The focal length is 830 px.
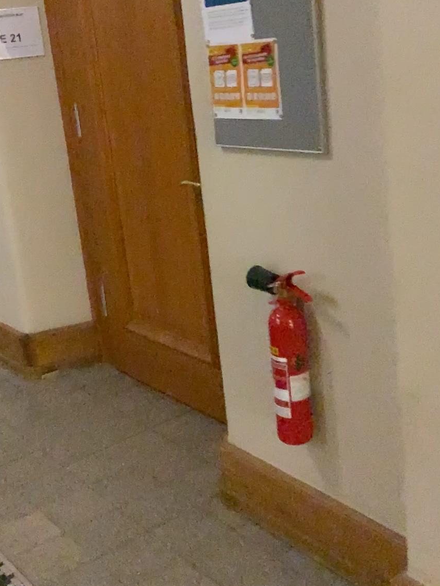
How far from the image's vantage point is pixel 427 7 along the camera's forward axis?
158 centimetres

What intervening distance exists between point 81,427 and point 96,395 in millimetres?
299

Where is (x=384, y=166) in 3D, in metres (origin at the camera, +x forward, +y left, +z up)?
(1.82, -0.37, 0.28)

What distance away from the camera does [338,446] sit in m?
2.37

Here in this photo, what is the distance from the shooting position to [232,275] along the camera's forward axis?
8.32ft

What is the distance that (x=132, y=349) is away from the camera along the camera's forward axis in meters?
3.87

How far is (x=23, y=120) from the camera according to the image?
3.75 m

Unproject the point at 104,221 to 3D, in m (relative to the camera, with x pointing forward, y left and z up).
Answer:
(3.81, 0.54, 0.33)

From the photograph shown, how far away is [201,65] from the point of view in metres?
2.32

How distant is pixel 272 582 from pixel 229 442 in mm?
486

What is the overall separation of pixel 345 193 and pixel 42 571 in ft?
4.82

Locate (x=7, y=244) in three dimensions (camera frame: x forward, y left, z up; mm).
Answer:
(3935, 1021, 233)

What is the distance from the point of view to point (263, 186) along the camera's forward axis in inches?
90.8

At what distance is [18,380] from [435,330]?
8.68 feet

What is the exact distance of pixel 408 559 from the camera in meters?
2.16

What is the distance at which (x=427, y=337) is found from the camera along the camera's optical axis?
73.2 inches
